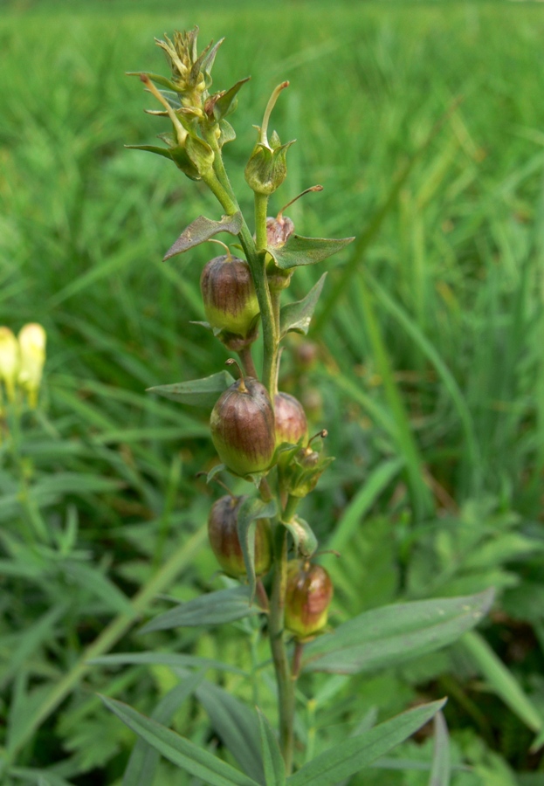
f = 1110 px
Operator: What's the depth to the round seed pod at column 244, row 427? In inches, please. Return JSON.
Robot: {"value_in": 5.7}
Operator: Is the gap between the camera and the lance-shaped leaf at column 395, row 633 smaller than 4.3 inches? Return JSON.
Robot: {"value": false}
Operator: Tell me the distance between the round seed pod at column 244, row 427 and the green stem at column 271, row 382. In inches, please. Return JSON.
Robot: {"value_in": 0.4}
Operator: Which is closer to the camera if you compare the green stem at column 271, row 382 and the yellow flower at column 31, row 359? Return JSON.
Robot: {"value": "green stem"}
